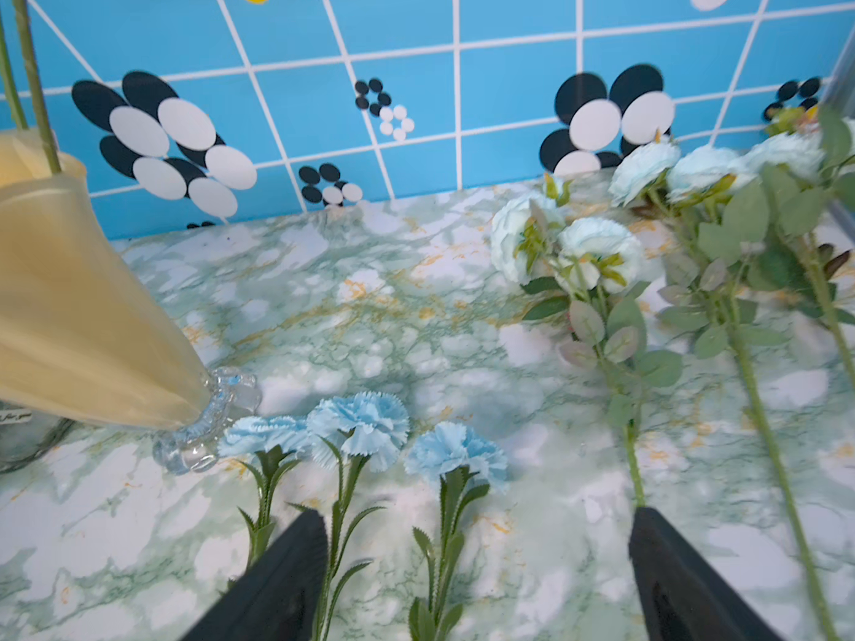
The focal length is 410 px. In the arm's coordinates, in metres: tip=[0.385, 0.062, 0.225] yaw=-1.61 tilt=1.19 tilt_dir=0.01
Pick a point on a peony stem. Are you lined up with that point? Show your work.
Peony stem: at (819, 281)
Spot straight below the gripper: (512, 631)
Offset right in the picture: about 0.269 m
Offset up in the picture: about 0.214 m
Picture right, in the arm's axes = (cos(yaw), sin(yaw)) = (cos(-1.61), sin(-1.61)) = (-0.039, -0.999)
Picture up, in the arm's axes = (-sin(yaw), cos(yaw)) = (0.999, -0.039)
Move = offset right * picture right + offset up * picture up = 0.269 * (-0.039, -0.999) + 0.214 * (0.999, -0.039) = (0.203, -0.277) m
Target = tip + move = (0.385, 0.062) + (0.203, -0.277) = (0.588, -0.215) m
Length of the move = sqrt(0.203^2 + (-0.277)^2) = 0.343 m
Lined up (within 0.02 m)? 0.343 >= 0.02, so no
